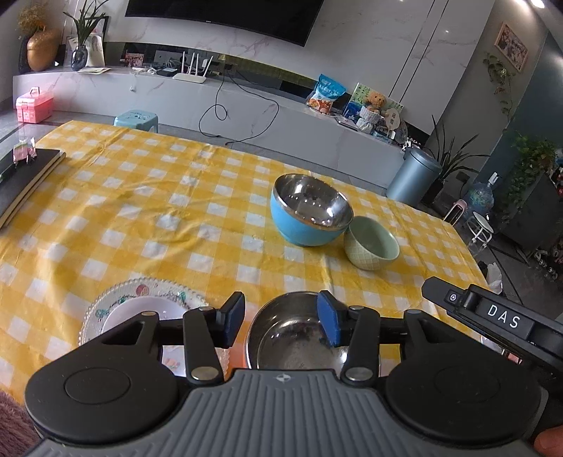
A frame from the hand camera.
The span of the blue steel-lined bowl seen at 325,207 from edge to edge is 10.9 centimeters.
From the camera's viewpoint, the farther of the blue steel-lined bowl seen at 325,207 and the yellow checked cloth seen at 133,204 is the blue steel-lined bowl.
